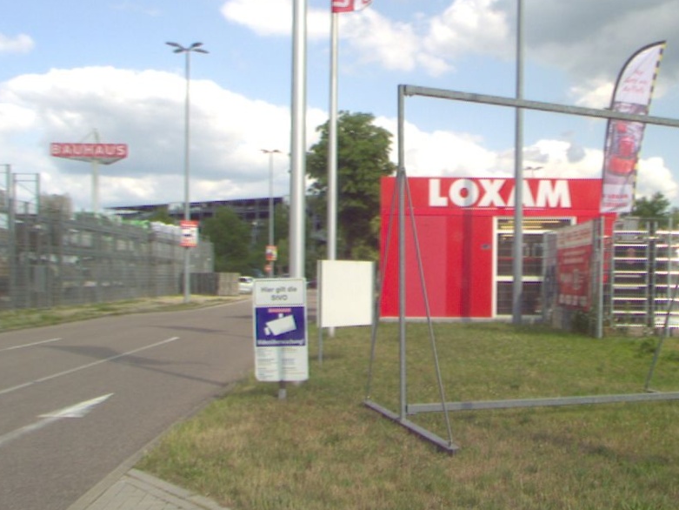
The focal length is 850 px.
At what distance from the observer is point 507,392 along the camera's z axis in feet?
32.8

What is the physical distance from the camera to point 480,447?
268 inches

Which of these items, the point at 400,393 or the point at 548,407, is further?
the point at 400,393

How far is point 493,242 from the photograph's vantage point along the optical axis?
21.7 metres

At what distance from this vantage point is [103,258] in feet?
143

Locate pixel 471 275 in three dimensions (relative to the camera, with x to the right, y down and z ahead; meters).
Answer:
(3.41, 0.51, 21.69)

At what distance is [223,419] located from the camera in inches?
321

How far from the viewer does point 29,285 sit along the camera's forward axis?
34.4m

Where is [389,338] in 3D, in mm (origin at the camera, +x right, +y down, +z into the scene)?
(1033, 1625, 17221)

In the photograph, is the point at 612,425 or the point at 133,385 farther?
the point at 133,385

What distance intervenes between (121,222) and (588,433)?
41447mm

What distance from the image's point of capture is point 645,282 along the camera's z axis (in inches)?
634

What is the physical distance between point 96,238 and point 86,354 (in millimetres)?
27867

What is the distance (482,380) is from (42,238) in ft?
93.5

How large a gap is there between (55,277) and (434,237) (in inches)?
833

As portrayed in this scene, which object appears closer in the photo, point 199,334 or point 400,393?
point 400,393

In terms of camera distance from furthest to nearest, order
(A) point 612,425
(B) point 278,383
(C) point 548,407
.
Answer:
(B) point 278,383, (C) point 548,407, (A) point 612,425

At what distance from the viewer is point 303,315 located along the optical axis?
31.2 ft

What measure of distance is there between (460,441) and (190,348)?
10741mm

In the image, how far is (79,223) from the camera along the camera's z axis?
40.1 m

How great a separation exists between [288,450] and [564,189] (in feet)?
53.9

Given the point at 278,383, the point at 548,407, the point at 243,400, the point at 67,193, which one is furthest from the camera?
the point at 67,193

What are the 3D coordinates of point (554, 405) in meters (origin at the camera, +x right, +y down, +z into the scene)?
(2.27, 1.52, 8.80)
